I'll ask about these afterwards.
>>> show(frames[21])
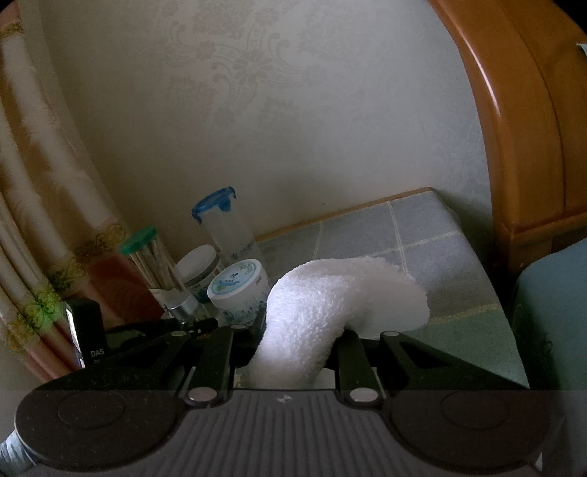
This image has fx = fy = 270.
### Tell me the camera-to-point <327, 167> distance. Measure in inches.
~21.3in

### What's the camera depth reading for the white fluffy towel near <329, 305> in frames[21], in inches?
~3.8in

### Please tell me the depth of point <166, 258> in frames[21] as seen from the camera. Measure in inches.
~15.6in

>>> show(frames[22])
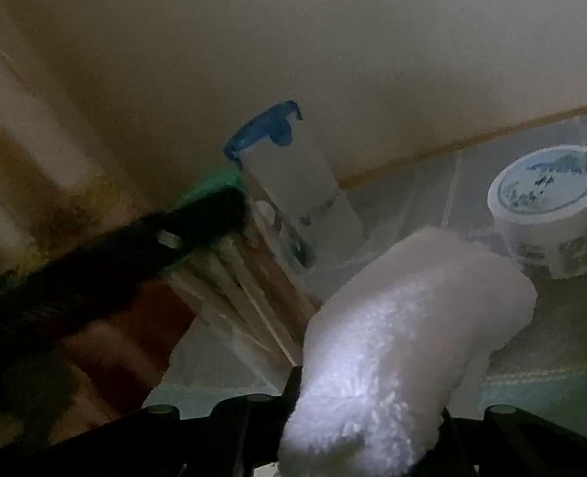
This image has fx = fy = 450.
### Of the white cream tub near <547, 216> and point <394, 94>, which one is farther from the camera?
point <394, 94>

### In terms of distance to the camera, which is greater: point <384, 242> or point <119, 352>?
point <119, 352>

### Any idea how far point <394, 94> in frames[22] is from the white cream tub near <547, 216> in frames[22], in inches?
~12.4in

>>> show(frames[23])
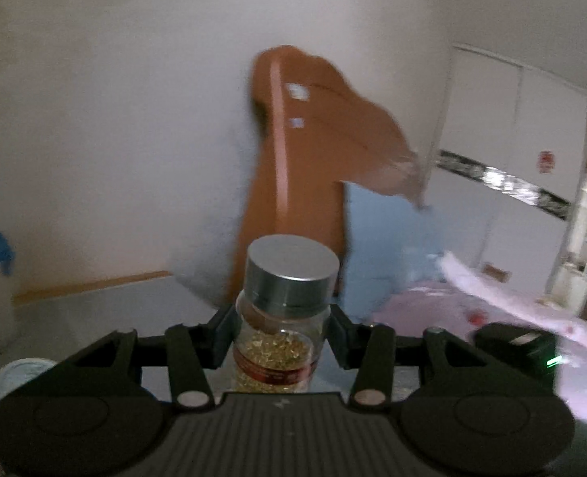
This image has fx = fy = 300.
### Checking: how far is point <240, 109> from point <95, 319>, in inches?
~19.1in

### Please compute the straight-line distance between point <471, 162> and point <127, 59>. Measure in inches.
~112.5in

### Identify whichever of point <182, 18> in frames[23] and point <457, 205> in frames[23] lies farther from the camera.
point <457, 205> in frames[23]

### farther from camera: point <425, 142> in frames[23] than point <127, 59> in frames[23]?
yep

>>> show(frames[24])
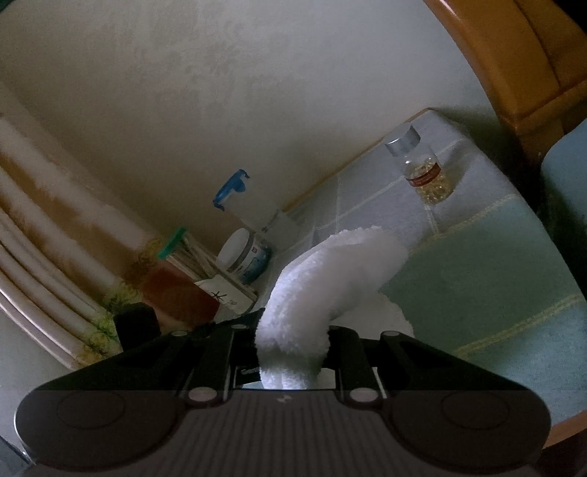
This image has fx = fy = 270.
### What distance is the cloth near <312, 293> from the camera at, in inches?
~3.9in

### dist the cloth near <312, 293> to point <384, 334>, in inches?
~1.2in

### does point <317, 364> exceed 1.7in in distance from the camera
yep

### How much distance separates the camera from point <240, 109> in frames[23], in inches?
~22.9in

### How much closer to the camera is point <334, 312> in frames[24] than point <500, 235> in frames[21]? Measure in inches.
9.9in

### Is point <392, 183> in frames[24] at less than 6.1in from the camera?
nope

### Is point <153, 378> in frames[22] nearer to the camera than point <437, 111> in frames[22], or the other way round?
point <437, 111> in frames[22]

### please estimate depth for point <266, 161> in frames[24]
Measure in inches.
~23.6in

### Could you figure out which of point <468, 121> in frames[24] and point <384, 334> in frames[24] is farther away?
point <468, 121> in frames[24]

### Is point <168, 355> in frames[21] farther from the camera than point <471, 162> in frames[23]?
nope

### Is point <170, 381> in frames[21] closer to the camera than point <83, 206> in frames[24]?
yep

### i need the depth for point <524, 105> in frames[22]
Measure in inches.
~18.2in

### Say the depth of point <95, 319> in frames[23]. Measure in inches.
~14.1in

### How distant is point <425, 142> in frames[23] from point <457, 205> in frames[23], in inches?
~28.4in

